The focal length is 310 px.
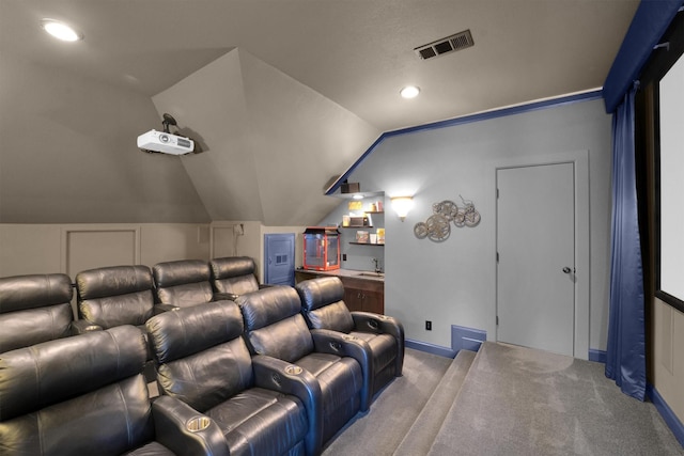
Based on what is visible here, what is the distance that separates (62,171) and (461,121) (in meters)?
4.34

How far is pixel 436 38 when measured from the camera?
2.07m

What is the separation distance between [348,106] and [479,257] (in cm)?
219

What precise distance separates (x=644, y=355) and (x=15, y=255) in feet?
19.2

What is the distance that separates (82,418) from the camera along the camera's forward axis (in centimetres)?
140

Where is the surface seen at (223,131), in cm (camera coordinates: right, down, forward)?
(-120, -98, 310)

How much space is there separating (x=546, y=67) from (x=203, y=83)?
2831mm

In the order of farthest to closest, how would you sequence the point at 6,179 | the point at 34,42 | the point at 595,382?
1. the point at 6,179
2. the point at 595,382
3. the point at 34,42

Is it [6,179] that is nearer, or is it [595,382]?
[595,382]

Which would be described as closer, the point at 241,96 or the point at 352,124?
the point at 241,96

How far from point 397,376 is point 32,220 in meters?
4.32

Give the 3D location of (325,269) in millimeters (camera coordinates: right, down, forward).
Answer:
(-249, 628, 4609)

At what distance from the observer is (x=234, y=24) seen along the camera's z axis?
6.30 ft

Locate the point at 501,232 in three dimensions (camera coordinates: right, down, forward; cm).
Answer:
(172, 5, 329)

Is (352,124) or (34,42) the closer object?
(34,42)

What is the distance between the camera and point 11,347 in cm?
246

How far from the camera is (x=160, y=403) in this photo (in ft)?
5.32

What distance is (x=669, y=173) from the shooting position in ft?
6.03

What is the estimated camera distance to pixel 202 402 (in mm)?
1885

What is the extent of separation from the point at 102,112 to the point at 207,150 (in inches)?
38.2

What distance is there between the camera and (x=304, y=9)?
1772 millimetres

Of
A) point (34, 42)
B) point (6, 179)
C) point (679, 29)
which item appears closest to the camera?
point (679, 29)

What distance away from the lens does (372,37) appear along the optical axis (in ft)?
6.75
